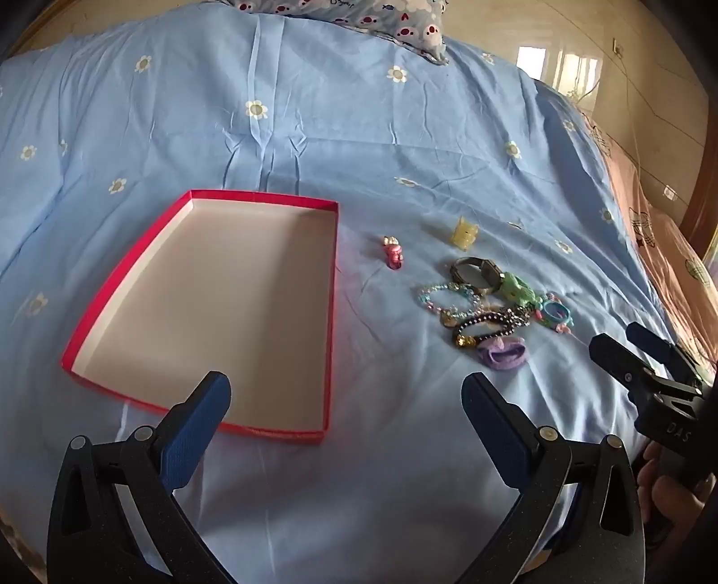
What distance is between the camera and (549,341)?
0.235m

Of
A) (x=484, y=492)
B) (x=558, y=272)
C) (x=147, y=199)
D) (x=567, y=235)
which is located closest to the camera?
(x=484, y=492)

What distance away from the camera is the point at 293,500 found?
126 mm

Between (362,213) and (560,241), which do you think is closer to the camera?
(362,213)

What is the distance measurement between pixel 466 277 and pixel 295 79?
0.509 m

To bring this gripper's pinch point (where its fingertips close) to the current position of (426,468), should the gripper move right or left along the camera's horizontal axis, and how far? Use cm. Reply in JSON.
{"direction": "right", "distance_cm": 5.1}

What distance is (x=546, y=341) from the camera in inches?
9.27

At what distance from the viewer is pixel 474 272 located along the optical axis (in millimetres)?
313

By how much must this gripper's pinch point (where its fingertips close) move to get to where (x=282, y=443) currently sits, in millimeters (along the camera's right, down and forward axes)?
(-40, 59, 24)

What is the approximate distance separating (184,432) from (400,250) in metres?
0.292

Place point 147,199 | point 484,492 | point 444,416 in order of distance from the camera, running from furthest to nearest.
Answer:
point 147,199, point 444,416, point 484,492

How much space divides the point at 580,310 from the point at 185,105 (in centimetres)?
76.7

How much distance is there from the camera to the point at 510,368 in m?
0.201

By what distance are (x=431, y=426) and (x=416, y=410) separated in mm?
17

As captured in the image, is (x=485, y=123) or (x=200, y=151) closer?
(x=200, y=151)

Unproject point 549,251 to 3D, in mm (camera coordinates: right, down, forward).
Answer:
(326, -70, 354)

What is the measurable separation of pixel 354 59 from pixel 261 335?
1.957ft

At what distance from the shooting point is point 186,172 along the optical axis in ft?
1.401

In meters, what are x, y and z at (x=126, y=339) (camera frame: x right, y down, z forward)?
(-0.190, 0.038, 0.182)

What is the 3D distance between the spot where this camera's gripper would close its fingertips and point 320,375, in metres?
0.074

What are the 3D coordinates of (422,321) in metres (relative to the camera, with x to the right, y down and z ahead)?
(0.070, 0.023, 0.245)

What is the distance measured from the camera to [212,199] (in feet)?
1.089

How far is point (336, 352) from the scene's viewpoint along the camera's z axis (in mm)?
213

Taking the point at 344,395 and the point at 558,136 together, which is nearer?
the point at 344,395

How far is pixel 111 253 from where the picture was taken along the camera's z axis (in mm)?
277

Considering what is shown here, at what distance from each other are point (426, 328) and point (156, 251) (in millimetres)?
301

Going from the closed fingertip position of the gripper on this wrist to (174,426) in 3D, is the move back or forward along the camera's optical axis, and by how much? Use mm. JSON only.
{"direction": "back", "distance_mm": 66}
